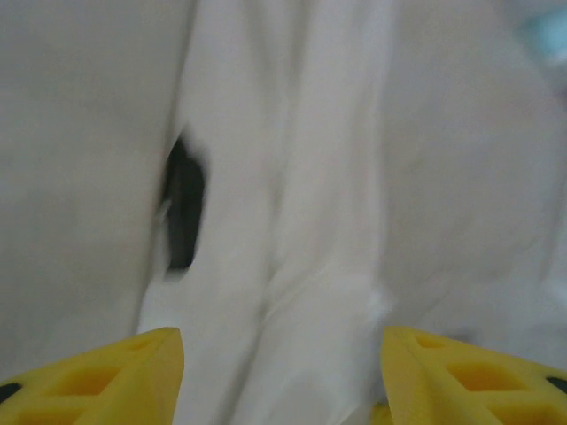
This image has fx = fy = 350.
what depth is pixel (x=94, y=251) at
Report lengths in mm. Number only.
178
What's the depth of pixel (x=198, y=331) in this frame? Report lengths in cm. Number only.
21.0
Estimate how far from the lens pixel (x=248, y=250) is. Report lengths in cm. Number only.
22.9
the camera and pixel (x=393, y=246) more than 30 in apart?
no
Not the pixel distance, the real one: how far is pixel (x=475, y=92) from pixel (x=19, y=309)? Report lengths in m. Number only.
0.451
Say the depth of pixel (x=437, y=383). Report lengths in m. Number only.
0.063
